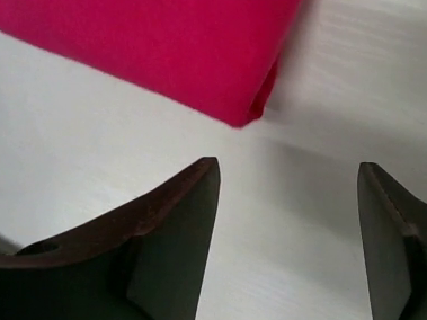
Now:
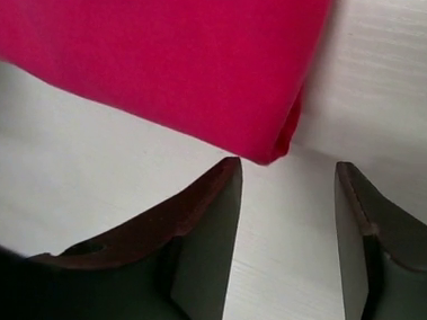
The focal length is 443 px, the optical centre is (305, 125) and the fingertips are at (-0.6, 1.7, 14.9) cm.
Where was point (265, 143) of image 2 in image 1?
[240, 105]
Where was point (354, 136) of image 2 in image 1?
[328, 114]
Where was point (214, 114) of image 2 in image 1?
[187, 74]
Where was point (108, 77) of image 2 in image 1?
[71, 27]
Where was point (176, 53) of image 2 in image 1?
[148, 8]
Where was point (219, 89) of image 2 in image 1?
[193, 49]
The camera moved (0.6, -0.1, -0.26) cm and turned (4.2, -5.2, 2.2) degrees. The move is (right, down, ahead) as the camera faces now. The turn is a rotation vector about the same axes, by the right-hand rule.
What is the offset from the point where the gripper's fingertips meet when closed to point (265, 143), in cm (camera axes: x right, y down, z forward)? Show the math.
In image 1: (240, 105)
Lens distortion: small
With the camera's turn undone = (240, 105) rotated by (-4.2, 5.2, -2.2) degrees = (281, 139)
Parallax in x = 281 − 265 = 16 px
Pixels from centre = 281 − 305 = -24 px
Depth = (focal length × move right − pixels from centre × move ahead) ÷ parallax = (443 × 0.6 − (-24) × (-0.26)) ÷ 16 = (265.8 − 6.24) ÷ 16 = 259.56 ÷ 16 = 16.2 cm
Right of the camera = (x − centre x) × depth ÷ focal length = (265 − 305) × 16.2 ÷ 443 = -1.5 cm
Down from the camera = (y − centre y) × depth ÷ focal length = (143 − 125) × 16.2 ÷ 443 = 0.7 cm
Offset = (right, down, depth) − fingertips = (-1.5, 0.7, 16.2) − (-0.6, 1.7, 14.9) = (-0.9, -1.0, 1.3) cm
Between the fingers? no
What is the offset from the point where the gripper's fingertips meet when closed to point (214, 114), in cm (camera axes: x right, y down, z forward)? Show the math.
In image 1: (187, 74)
Lens distortion: small
With the camera's turn undone = (187, 74) rotated by (-4.2, 5.2, -2.2) degrees = (228, 111)
Parallax in x = 228 − 214 = 14 px
Pixels from centre = 228 − 305 = -77 px
Depth = (focal length × move right − pixels from centre × move ahead) ÷ parallax = (443 × 0.6 − (-77) × (-0.26)) ÷ 14 = (265.8 − 20.02) ÷ 14 = 245.78 ÷ 14 = 17.6 cm
Right of the camera = (x − centre x) × depth ÷ focal length = (214 − 305) × 17.6 ÷ 443 = -3.6 cm
Down from the camera = (y − centre y) × depth ÷ focal length = (114 − 125) × 17.6 ÷ 443 = -0.4 cm
Offset = (right, down, depth) − fingertips = (-3.6, -0.4, 17.6) − (-0.6, 1.7, 14.9) = (-3.0, -2.1, 2.7) cm
Between the fingers? no
